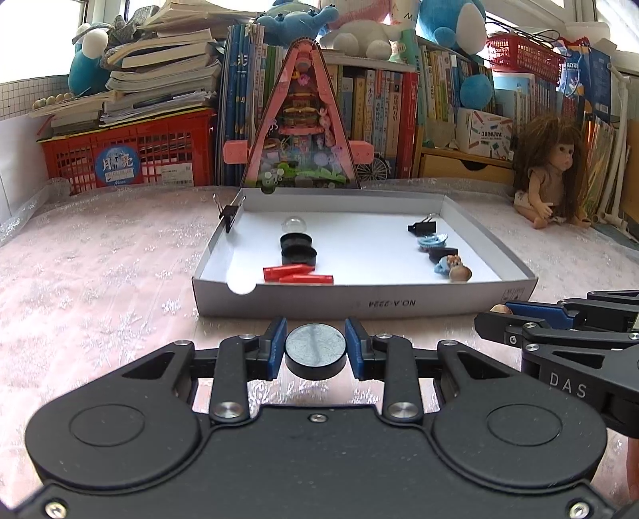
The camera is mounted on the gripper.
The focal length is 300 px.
Input: From where the camera sits, does pixel 471,82 lie nearer than pixel 151,21? (Y/N)
Output: N.
Input: What's the camera depth reading for pixel 336,55 in cm? Tell me briefly.
Output: The camera sees pixel 336,55 at a depth of 44.5 centimeters.
Input: Find the depth of pixel 427,182. Measure in cm. Tell me briefly.
Output: Pixel 427,182 appears at a camera distance of 51.0 centimeters.
Input: Of pixel 143,237 and pixel 504,62, which one is farther from the camera? Tell me briefly.
Output: Comparing pixel 143,237 and pixel 504,62, the more distant object is pixel 504,62.
Input: distance from camera to pixel 138,124 in cm? Tell me briefly.
Output: The depth of pixel 138,124 is 40.6 centimeters.
Input: Length of the straight line joining pixel 138,124 and pixel 504,62 in cm? Tell me briefly.
Output: The direct distance between pixel 138,124 and pixel 504,62 works out to 80.7 centimeters.
